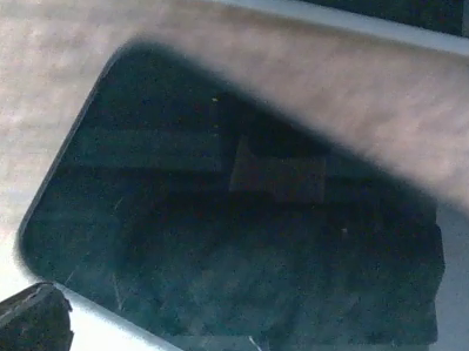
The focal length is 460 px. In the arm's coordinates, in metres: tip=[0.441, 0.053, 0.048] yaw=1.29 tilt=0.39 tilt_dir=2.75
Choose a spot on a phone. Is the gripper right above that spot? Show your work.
Phone: pixel (192, 209)
Spot straight below the gripper: (277, 267)
Offset right in the image ≈ -0.022 m
Offset up in the image ≈ 0.016 m
Image right, in the arm's axes = (cos(yaw), sin(yaw)) = (cos(1.29), sin(1.29)) = (0.277, 0.961)
Image up, in the arm's axes = (-sin(yaw), cos(yaw)) = (-0.961, 0.277)
Move = offset right × image right + offset up × image up = -0.022 × (0.277, 0.961) + 0.016 × (-0.961, 0.277) = (-0.021, -0.017) m
Goal = tip + move = (0.441, 0.053) + (-0.021, -0.017) = (0.420, 0.036) m
Length of the move = √((-0.021)² + (-0.017)²) = 0.027 m
Lined up (within 0.02 m)? 0.027 ≥ 0.02, so no
